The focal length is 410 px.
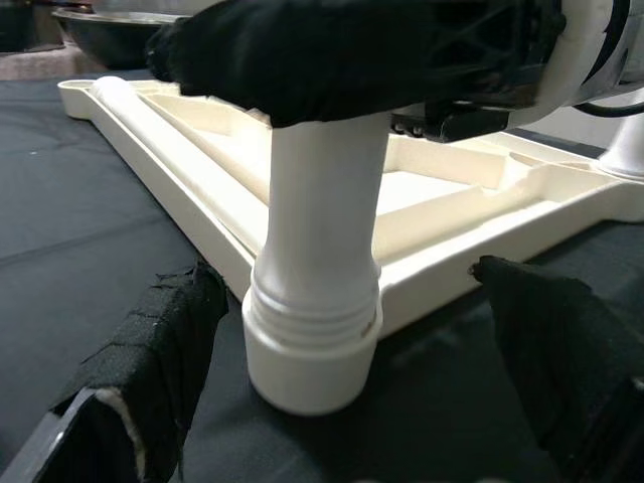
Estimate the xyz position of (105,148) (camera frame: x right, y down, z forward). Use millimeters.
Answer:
(-216, -90, 402)

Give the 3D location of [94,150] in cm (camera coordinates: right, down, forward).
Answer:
(-22.4, -8.7, 39.5)

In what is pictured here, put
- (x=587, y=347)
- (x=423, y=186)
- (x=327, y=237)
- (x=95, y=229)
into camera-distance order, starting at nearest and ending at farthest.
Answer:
(x=587, y=347) < (x=327, y=237) < (x=95, y=229) < (x=423, y=186)

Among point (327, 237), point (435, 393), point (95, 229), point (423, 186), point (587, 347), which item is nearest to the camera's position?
point (587, 347)

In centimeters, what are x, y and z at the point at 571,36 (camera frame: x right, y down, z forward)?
(6.7, -5.5, 10.9)

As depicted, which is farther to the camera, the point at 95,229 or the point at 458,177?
the point at 458,177

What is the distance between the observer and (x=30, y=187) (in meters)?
0.320

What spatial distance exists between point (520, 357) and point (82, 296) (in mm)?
215

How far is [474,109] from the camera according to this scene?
122 millimetres

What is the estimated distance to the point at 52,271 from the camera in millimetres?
233

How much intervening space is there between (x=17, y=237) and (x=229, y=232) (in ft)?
0.520

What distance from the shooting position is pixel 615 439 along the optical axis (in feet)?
0.198

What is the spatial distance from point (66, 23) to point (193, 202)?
808 mm

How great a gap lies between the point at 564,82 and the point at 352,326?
0.330 ft

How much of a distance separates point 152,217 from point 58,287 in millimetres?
84

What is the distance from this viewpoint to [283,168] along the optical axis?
0.120m

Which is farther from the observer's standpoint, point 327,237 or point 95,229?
point 95,229

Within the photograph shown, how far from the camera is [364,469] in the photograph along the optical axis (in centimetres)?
14.5

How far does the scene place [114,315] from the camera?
20.5cm

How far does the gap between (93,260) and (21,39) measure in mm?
957

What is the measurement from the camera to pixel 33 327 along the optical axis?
0.637ft

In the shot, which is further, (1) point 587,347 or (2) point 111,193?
(2) point 111,193

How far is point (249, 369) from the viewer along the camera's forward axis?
0.551 ft
